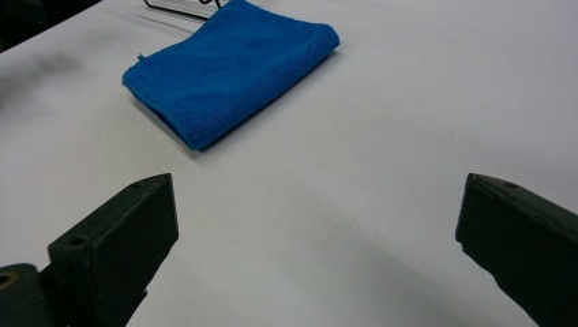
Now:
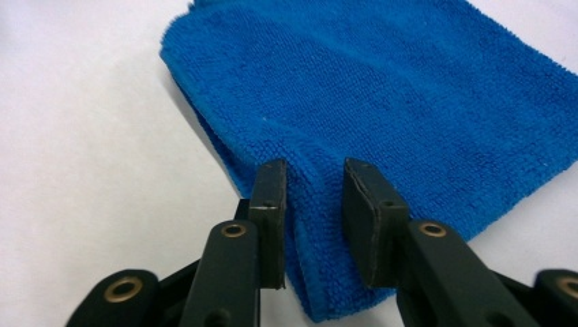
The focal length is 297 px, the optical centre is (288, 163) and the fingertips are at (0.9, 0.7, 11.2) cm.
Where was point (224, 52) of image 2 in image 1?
[152, 73]
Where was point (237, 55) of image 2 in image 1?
[158, 72]
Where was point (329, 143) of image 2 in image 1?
[200, 89]
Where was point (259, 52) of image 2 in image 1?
[168, 68]
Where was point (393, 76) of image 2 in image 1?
[231, 56]
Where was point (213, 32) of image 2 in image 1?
[146, 67]
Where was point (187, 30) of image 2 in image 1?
[134, 69]
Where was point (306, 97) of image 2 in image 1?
[191, 77]
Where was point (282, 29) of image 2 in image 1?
[179, 55]
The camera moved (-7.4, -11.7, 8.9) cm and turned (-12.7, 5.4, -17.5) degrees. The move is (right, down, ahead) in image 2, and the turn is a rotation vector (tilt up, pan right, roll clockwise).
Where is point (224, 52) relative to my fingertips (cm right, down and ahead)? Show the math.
Match in image 1: (152, 73)
Lens distortion: small
With the camera's turn undone = (152, 73) rotated by (12.7, -5.4, 17.5) degrees = (149, -61)
Parallax in y = -61 − 52 = -113 px
Pixels from centre = -61 − 163 = -224 px
Depth = (focal length × move down − pixels from centre × move ahead) ÷ parallax = (297 × (-11.7) − (-224) × 8.9) ÷ (-113) = (-3474.9 − (-1993.6)) ÷ (-113) = -1481.3 ÷ (-113) = 13.1 cm
Right of the camera = (x − centre x) × depth ÷ focal length = (224 − 288) × 13.1 ÷ 297 = -2.8 cm
Down from the camera = (y − centre y) × depth ÷ focal length = (52 − 163) × 13.1 ÷ 297 = -4.9 cm
Offset = (right, down, depth) − fingertips = (-2.8, -4.9, 13.1) − (0.9, 0.7, 11.2) = (-3.7, -5.6, 1.9) cm
Between the fingers? no
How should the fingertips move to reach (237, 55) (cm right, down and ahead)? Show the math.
Match in image 1: (158, 72)
Lens distortion: small
With the camera's turn undone = (158, 72) rotated by (12.7, -5.4, 17.5) degrees = (156, -60)
Parallax in y = -60 − 55 = -115 px
Pixels from centre = -60 − 163 = -223 px
Depth = (focal length × move down − pixels from centre × move ahead) ÷ parallax = (297 × (-11.7) − (-223) × 8.9) ÷ (-115) = (-3474.9 − (-1984.7)) ÷ (-115) = -1490.2 ÷ (-115) = 13.0 cm
Right of the camera = (x − centre x) × depth ÷ focal length = (237 − 288) × 13.0 ÷ 297 = -2.2 cm
Down from the camera = (y − centre y) × depth ÷ focal length = (55 − 163) × 13.0 ÷ 297 = -4.7 cm
Offset = (right, down, depth) − fingertips = (-2.2, -4.7, 13.0) − (0.9, 0.7, 11.2) = (-3.1, -5.4, 1.8) cm
Between the fingers? no
